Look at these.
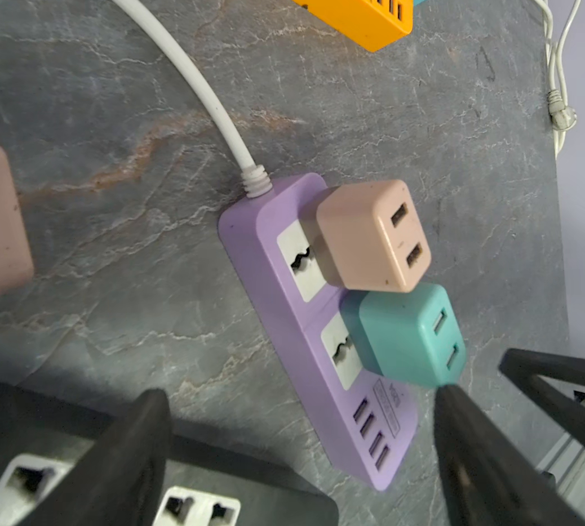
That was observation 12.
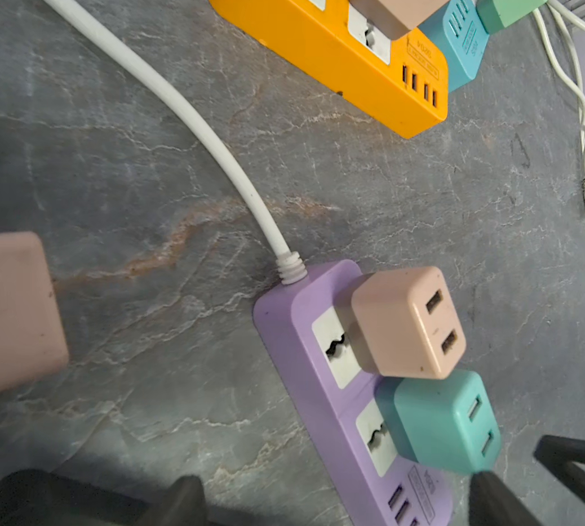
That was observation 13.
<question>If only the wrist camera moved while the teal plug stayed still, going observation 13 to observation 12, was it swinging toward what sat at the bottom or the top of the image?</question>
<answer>The bottom.</answer>
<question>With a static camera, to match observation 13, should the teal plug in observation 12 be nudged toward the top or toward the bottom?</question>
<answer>Toward the bottom.</answer>
